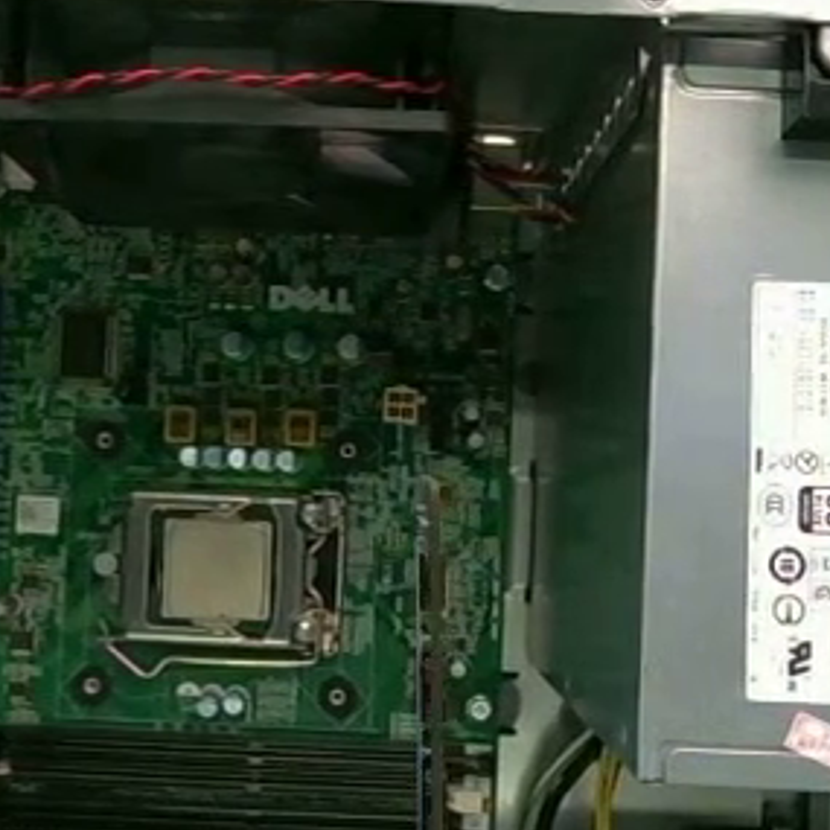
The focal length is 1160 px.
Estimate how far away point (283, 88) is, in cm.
21.5
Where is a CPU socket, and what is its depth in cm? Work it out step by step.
Pixel: (234, 578)
Endpoints: (126, 575), (339, 580)
Apparent size = √((339 - 126)² + (580 - 575)²) = 213 px
Physical size ≈ 6.4 cm
Depth = focal length · physical size / apparent size = 1160 · 6.4 / 213 = 34.9 cm
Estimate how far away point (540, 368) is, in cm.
35.7
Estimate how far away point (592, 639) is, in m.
0.257
